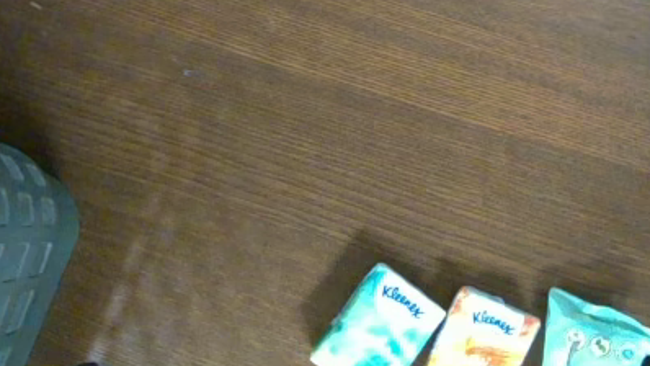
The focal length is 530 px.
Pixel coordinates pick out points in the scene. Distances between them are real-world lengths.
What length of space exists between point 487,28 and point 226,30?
0.608 ft

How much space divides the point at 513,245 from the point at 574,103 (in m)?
0.106

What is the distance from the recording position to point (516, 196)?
347mm

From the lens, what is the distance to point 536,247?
34.2 cm

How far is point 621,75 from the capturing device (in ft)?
1.133

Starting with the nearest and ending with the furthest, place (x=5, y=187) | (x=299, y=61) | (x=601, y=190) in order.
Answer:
(x=5, y=187), (x=601, y=190), (x=299, y=61)

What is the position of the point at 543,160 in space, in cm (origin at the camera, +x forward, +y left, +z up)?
(34.7, -14.8, 1.5)

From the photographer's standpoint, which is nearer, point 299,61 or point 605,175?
point 605,175

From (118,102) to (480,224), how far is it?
0.271 m

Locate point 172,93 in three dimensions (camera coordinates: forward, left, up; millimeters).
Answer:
(393, 107, 63)

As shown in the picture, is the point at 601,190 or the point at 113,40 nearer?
the point at 601,190

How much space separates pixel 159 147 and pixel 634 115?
33.0 cm

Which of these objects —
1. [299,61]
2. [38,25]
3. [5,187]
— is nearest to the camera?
[5,187]

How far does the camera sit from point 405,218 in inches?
14.06

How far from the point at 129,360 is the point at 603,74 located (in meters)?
0.380

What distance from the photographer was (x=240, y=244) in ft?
1.222

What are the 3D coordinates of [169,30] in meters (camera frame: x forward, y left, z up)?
(0.399, 0.111, 0.110)

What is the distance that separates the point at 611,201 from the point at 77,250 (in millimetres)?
371

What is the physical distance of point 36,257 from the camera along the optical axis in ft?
1.113

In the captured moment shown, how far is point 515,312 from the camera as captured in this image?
0.317m

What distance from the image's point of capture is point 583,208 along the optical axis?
340mm

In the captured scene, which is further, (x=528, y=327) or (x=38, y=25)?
(x=38, y=25)

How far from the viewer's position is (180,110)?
39.0 centimetres
